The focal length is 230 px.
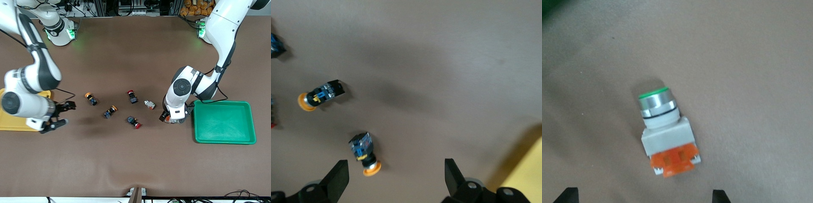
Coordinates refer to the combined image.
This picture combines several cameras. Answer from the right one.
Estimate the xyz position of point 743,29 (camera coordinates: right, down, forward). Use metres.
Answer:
(0.050, -0.055, 0.182)

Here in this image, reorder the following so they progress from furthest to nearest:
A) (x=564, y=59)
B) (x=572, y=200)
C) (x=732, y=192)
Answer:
(x=732, y=192), (x=564, y=59), (x=572, y=200)

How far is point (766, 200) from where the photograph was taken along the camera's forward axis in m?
0.202

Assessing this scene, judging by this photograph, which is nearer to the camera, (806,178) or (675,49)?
(675,49)

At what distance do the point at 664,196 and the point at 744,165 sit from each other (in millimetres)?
74

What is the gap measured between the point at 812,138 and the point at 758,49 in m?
0.088

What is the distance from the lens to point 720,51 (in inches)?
7.19

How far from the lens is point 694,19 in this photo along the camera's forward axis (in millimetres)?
178

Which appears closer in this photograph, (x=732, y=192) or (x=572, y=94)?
(x=572, y=94)

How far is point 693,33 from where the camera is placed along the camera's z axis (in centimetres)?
18.0

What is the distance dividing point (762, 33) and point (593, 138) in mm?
159

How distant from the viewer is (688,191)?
0.643 ft

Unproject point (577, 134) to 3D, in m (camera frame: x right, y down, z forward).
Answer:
(-0.084, 0.028, 0.183)

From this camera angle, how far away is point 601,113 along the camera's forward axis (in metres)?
0.182

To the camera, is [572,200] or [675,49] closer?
[572,200]

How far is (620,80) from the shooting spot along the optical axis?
18.0 centimetres

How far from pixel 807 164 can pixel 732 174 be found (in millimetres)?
65

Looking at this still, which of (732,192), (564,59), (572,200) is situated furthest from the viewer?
(732,192)

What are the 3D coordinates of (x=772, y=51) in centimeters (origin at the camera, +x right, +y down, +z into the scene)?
(7.4, -3.9, 18.6)

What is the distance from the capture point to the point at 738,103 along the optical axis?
0.189m

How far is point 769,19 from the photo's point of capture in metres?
0.182

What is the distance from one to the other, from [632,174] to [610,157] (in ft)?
0.078

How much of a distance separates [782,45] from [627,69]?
0.123 meters
